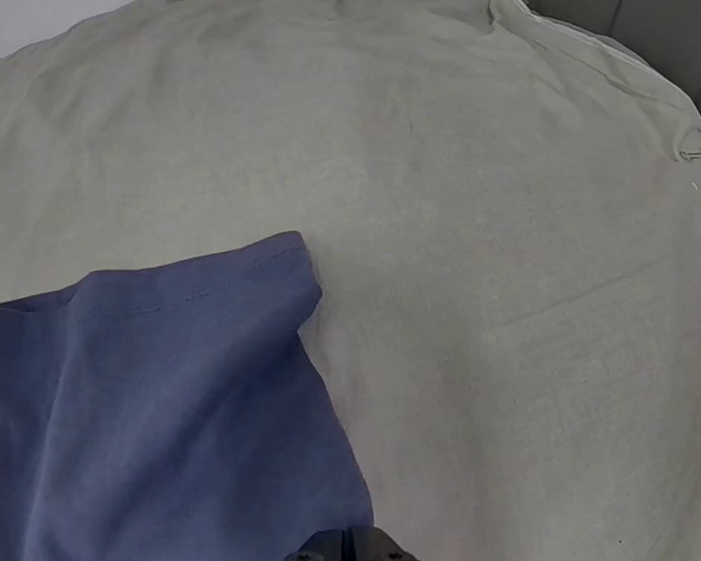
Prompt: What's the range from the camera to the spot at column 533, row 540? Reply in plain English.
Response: Close to 11.3 centimeters.

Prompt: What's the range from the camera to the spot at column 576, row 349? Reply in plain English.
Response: Close to 15.6 centimeters.

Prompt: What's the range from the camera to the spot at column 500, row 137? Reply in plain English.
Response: Close to 24.6 centimeters.

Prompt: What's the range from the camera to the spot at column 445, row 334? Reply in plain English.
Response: Close to 16.1 centimeters.

